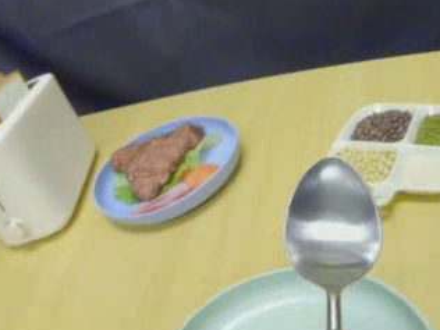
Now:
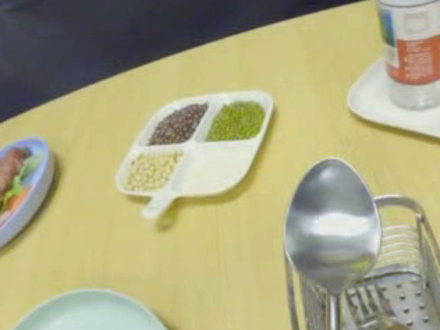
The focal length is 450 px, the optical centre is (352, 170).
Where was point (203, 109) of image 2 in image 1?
[408, 115]
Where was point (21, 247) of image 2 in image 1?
[197, 220]
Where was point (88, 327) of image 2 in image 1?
[297, 308]
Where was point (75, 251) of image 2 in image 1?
[271, 232]
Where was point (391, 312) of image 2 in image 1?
out of view
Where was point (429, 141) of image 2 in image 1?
out of view
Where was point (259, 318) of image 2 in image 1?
out of view
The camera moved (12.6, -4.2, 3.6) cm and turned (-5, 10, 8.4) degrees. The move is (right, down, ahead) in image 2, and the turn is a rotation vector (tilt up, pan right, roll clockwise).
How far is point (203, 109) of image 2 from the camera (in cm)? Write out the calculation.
Same point in image 1: (408, 115)
Lens distortion: too large to triangulate
Estimated depth ≈ 47.7 cm
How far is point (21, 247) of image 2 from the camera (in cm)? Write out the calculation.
Same point in image 1: (197, 220)
Lens distortion: too large to triangulate
Estimated depth ≈ 38.3 cm
